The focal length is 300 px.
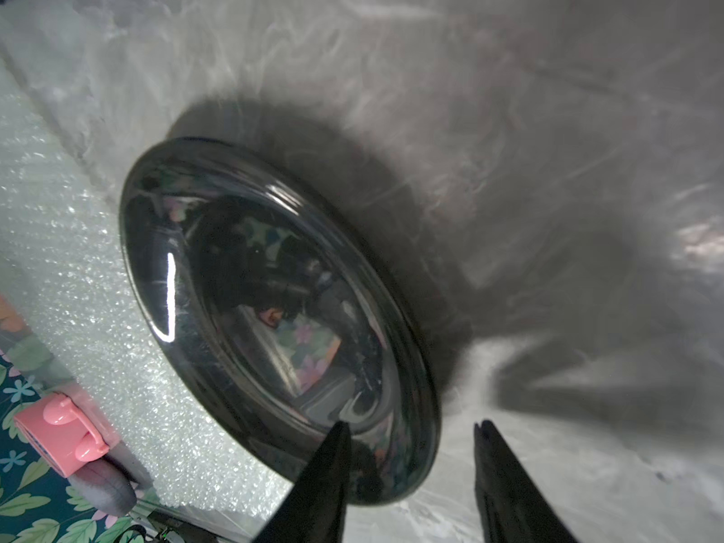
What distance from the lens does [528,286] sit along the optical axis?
7.9 centimetres

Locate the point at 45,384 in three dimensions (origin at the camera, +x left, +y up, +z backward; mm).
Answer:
(448, -151, -488)

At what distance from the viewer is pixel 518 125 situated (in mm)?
67

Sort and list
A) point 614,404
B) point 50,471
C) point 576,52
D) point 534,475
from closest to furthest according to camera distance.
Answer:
point 576,52, point 614,404, point 534,475, point 50,471

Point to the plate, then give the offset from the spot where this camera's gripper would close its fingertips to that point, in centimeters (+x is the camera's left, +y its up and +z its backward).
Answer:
[256, 300], offset (5.6, 3.8, -4.4)

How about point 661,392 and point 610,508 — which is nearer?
point 661,392

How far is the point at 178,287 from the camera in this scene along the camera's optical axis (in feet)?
0.507

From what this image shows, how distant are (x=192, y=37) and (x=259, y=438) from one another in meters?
0.160

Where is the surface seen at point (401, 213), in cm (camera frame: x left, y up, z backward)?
(-1.2, 1.6, -9.0)

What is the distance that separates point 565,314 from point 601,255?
0.018m

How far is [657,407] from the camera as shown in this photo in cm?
7.3

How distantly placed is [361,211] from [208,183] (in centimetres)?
5.5

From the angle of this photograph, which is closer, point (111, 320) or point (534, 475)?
point (534, 475)

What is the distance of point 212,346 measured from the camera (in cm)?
16.7

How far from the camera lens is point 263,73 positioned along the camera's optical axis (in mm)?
95

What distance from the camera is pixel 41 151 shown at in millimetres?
187

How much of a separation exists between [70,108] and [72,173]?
0.036 m

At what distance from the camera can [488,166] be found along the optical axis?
0.073 metres
